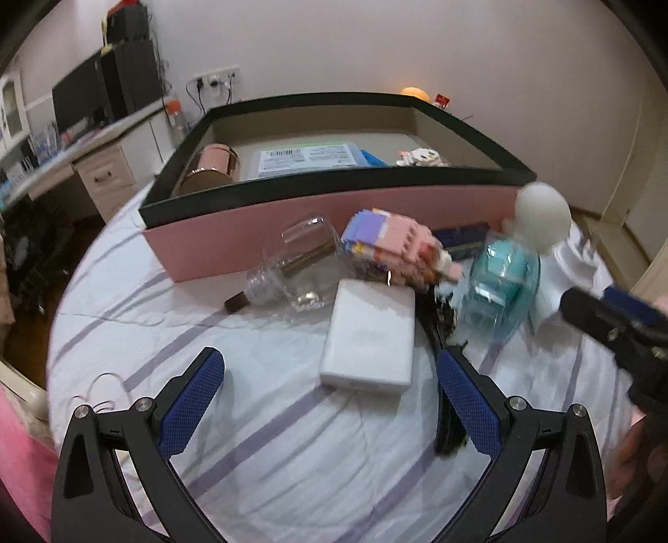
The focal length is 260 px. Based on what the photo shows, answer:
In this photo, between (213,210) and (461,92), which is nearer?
(213,210)

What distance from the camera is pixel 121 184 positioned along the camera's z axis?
0.741 meters

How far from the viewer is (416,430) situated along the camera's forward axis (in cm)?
9.5

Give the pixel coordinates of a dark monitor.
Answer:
(77,97)

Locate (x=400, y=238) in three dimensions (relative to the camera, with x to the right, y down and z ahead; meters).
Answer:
(0.031, -0.016, 0.108)

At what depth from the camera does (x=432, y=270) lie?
0.376 feet

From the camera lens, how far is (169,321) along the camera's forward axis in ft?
0.423

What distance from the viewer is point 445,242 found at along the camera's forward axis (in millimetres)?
157

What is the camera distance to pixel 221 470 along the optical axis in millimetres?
80

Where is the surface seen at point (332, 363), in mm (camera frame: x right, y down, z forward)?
(2, 36, 102)

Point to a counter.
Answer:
[84, 141]

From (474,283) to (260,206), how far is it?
4.48 inches

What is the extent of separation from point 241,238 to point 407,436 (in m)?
0.131

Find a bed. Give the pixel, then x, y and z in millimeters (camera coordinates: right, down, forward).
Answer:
(292,438), at (-15, 70, 93)

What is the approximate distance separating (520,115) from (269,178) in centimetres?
179.8

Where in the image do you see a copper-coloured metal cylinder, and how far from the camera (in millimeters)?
(213, 165), 160 millimeters

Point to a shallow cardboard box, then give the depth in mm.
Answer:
[292,225], 136 mm

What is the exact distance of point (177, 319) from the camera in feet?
0.427

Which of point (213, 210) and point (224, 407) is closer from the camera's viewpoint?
point (224, 407)

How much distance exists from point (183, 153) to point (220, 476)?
22.2 centimetres

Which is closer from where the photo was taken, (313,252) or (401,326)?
(401,326)

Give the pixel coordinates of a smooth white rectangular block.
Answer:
(370, 342)

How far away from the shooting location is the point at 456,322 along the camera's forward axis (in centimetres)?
12.0
